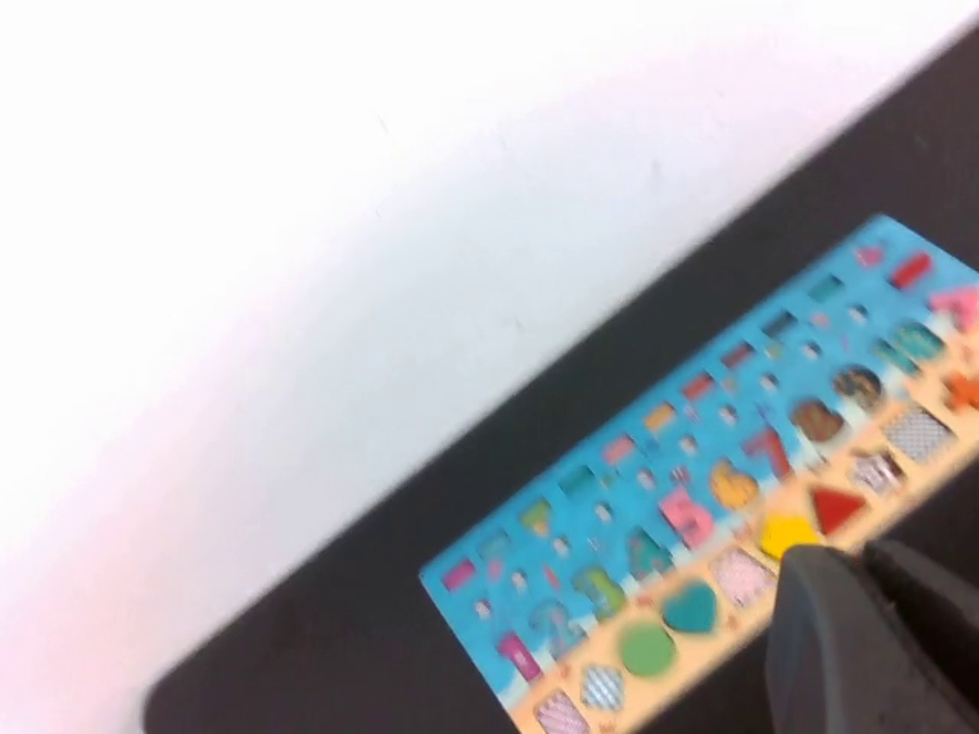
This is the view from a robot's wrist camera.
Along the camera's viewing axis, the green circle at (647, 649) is sixty-three centimetres out.
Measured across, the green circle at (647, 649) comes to four centimetres.
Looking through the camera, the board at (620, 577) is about sixty-six centimetres away.
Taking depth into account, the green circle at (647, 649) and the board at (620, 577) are five centimetres apart.
